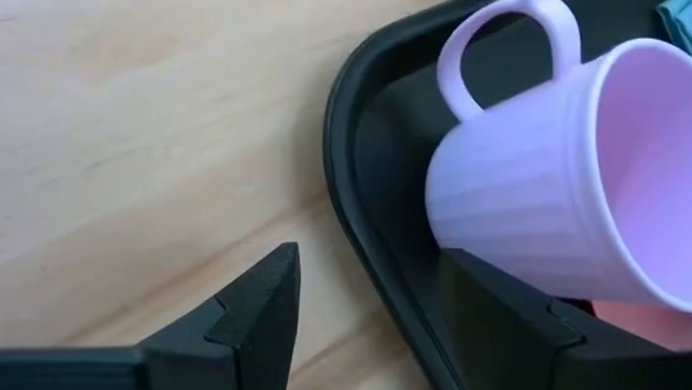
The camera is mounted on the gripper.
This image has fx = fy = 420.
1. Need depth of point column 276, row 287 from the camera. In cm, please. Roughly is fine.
8
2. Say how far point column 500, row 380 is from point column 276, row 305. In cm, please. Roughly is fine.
4
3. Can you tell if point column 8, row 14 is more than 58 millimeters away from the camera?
yes
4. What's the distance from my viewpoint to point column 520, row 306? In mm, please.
72
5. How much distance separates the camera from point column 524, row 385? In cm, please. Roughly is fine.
7
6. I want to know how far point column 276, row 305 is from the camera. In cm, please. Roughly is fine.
8
